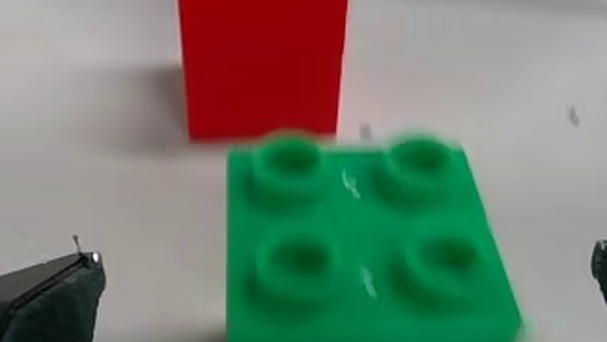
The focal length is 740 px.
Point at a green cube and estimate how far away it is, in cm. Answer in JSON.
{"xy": [374, 322], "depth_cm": 7.9}
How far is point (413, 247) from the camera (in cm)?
8.4
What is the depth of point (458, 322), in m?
0.079
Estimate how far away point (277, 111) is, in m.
0.148
